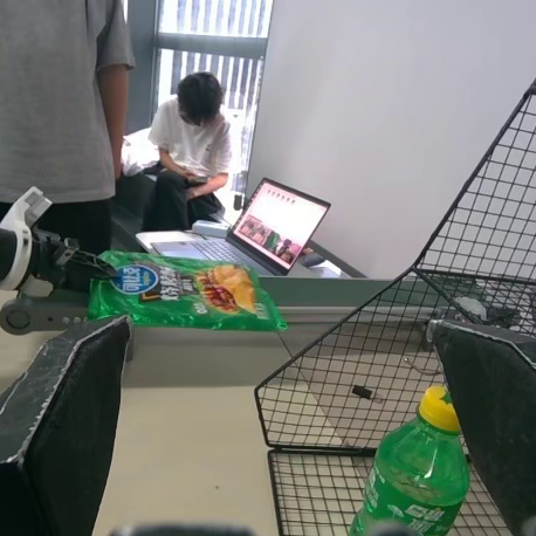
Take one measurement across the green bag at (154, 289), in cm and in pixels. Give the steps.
Real span ≈ 19.9 cm
Endpoints: (92, 284), (271, 301)
Apparent span = sqrt((271 - 92)^2 + (301 - 284)^2) = 180 px
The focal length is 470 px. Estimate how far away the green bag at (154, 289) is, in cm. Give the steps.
Distance from the camera = focal length * real span / apparent span = 470 * 19.9 / 180 = 52.0 cm
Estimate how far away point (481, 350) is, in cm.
8.3
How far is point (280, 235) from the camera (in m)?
1.310
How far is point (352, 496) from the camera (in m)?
0.399
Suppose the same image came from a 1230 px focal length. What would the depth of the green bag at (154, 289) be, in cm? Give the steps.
Distance from the camera = focal length * real span / apparent span = 1230 * 19.9 / 180 = 136.0 cm
